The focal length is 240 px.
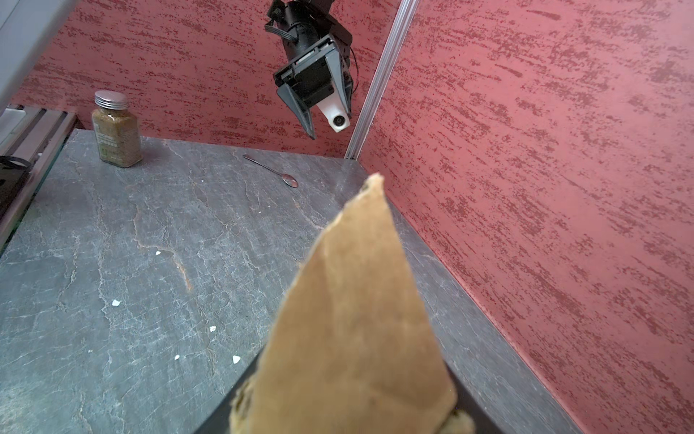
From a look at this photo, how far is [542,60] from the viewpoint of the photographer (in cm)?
43.7

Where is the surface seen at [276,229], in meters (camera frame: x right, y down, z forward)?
(-0.132, 0.034, 0.484)

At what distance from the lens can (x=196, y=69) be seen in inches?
22.54

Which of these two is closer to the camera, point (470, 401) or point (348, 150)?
point (470, 401)

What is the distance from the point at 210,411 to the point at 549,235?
56.0 cm

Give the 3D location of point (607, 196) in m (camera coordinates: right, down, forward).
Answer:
(0.406, -0.021, 0.373)

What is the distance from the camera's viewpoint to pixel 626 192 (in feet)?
1.171

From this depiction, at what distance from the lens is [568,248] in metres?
0.413

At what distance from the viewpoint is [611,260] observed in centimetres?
37.2

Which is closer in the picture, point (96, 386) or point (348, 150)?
point (96, 386)

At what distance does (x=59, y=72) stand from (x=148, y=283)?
0.486 meters

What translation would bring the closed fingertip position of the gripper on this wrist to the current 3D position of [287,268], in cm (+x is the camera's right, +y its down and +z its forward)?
(-9.5, 4.3, 32.9)

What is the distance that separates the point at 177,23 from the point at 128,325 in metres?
0.553

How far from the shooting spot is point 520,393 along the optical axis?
1.305ft

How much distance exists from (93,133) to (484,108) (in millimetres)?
820

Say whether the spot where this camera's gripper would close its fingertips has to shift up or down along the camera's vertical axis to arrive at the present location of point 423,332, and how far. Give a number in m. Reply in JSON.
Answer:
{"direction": "up", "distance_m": 0.021}

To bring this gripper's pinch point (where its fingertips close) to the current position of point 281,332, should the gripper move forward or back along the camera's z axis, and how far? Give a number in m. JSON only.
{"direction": "back", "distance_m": 0.028}

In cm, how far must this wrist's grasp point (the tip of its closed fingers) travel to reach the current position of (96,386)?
30.1

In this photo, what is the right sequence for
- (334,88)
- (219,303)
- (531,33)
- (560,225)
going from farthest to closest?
(531,33)
(560,225)
(334,88)
(219,303)

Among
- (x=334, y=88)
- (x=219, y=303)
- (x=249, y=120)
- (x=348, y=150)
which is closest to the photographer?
(x=219, y=303)

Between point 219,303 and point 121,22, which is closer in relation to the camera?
point 219,303

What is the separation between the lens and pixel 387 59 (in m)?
0.743

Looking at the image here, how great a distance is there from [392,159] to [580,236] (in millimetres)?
476

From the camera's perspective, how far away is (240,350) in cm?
30.5

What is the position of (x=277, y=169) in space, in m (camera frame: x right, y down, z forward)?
(-0.171, -0.101, 0.644)

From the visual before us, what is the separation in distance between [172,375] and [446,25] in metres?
0.810

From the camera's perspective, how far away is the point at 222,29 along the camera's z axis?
550 mm
